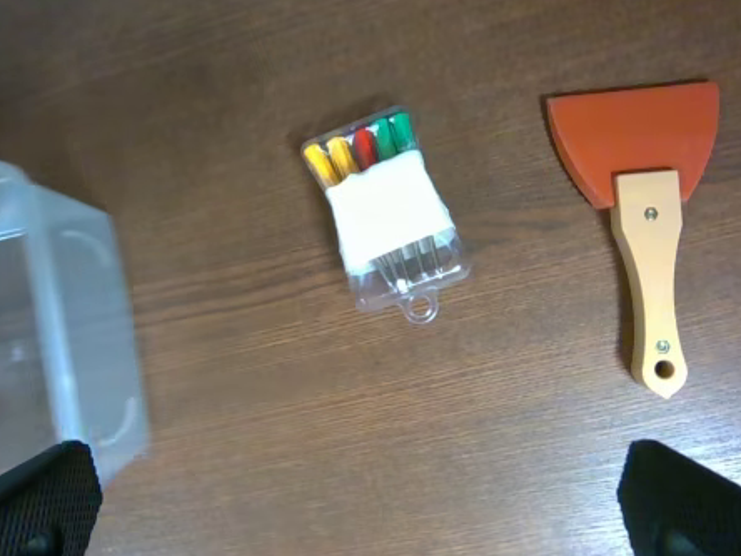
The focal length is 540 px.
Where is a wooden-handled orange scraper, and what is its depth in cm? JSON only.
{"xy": [641, 189], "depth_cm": 31.2}
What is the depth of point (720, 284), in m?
0.319
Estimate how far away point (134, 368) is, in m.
0.357
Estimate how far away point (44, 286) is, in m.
0.276
